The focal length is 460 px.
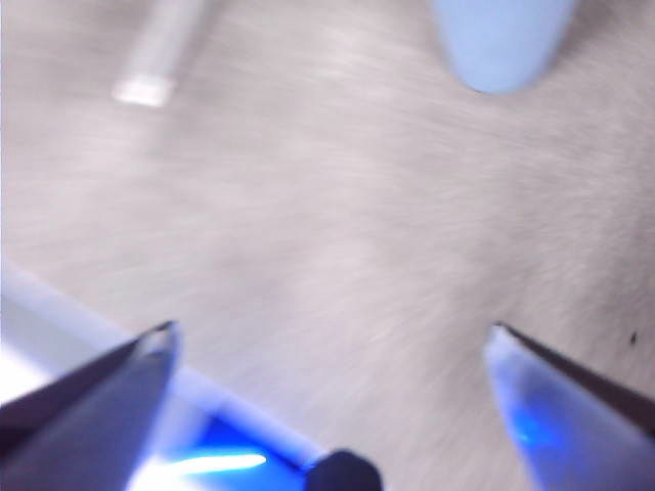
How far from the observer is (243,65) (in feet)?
1.114

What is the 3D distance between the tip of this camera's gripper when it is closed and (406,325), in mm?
137

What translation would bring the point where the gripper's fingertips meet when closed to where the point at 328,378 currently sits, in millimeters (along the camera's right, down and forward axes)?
(-4, 52, 133)

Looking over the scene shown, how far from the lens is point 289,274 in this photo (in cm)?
29.0

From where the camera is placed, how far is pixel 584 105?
0.268 metres

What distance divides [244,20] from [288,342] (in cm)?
24.2

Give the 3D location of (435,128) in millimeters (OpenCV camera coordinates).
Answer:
(62, -72, 288)

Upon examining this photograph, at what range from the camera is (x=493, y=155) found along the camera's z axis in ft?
0.899

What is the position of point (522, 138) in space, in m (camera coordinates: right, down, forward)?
(0.110, -0.062, 0.272)

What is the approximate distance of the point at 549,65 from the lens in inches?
10.99

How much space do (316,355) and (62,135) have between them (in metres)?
0.273

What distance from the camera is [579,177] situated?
25.8 centimetres

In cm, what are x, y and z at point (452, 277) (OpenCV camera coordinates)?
(6.7, 1.9, 26.3)

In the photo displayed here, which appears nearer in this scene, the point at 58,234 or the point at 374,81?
the point at 374,81

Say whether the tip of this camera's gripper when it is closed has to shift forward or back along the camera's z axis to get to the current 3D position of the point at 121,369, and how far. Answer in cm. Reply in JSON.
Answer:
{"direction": "back", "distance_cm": 5.5}

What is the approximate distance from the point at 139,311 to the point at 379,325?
16.3cm

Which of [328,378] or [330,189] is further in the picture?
[330,189]

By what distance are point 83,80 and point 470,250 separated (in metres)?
0.333

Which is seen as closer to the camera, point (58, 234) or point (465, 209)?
point (465, 209)

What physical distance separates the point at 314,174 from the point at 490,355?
0.691 ft

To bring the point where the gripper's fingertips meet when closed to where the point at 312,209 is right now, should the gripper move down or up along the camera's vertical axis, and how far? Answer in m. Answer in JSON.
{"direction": "up", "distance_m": 0.048}

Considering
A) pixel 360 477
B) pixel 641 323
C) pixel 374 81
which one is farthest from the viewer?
pixel 374 81

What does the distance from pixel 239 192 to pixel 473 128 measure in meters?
0.156

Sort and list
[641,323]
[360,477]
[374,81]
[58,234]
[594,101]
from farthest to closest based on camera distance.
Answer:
[58,234] > [374,81] > [594,101] > [641,323] > [360,477]

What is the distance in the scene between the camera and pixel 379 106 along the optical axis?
0.303 m

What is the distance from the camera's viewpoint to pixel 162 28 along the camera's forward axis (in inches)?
14.51

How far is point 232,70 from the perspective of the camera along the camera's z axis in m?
0.341
